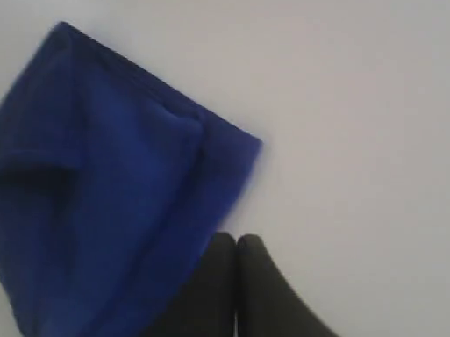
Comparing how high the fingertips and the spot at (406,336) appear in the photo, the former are higher.
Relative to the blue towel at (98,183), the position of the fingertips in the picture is lower.
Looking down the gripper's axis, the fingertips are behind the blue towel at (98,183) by 16.2 centimetres.
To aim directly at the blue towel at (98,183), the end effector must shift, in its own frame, down.
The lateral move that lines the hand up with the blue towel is 8.8 centimetres left.
